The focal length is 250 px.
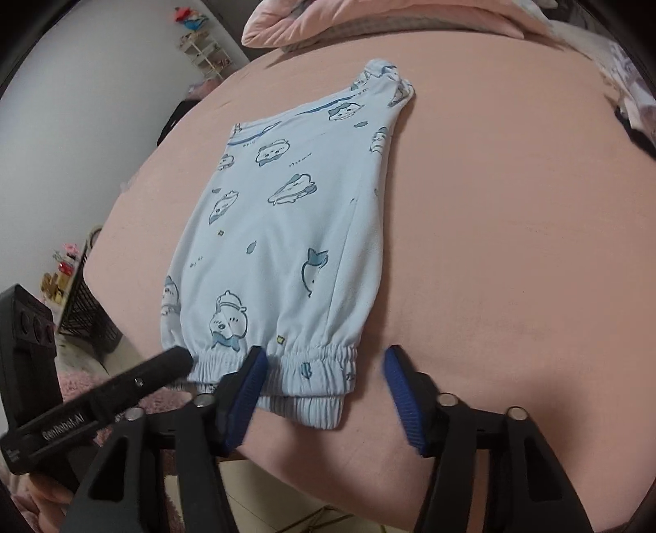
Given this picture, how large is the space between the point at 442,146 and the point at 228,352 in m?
0.223

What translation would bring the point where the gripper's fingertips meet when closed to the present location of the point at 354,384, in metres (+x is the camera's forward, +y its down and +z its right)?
(-0.003, 0.018, 0.014)

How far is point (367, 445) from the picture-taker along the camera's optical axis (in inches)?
4.27

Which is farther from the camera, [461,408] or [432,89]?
[432,89]

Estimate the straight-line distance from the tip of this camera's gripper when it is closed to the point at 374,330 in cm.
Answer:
2.8

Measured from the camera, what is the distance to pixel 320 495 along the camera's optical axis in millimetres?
104

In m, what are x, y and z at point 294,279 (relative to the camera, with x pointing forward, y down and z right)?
(0.141, -0.002, -0.018)

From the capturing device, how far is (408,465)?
96mm

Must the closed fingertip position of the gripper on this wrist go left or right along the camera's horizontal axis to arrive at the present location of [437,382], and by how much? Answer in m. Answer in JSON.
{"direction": "right", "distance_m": 0.054}

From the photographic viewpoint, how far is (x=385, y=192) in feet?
0.572

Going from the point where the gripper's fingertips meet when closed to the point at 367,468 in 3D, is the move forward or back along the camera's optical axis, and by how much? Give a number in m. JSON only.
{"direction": "back", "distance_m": 0.026}

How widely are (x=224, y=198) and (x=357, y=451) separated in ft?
0.794

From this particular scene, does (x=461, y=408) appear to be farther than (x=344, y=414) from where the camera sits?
No

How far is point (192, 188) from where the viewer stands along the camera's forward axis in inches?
13.01

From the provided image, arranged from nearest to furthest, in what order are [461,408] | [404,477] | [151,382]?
[461,408] → [404,477] → [151,382]

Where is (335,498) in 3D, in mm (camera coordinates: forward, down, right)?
(100, 118, 5)

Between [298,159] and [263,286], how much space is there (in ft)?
0.392

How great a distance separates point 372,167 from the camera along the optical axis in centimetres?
15.5

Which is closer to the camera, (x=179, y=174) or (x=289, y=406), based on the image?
(x=289, y=406)

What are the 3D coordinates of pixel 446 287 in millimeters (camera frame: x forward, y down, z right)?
(128, 3, 66)

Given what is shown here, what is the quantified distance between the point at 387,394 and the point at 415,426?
0.150 feet

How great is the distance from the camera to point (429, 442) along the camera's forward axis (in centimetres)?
6.2

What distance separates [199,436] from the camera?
59 millimetres

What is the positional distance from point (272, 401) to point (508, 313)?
0.134m

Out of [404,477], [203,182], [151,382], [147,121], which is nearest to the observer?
[404,477]

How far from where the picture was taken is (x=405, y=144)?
190mm

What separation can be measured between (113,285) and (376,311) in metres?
0.467
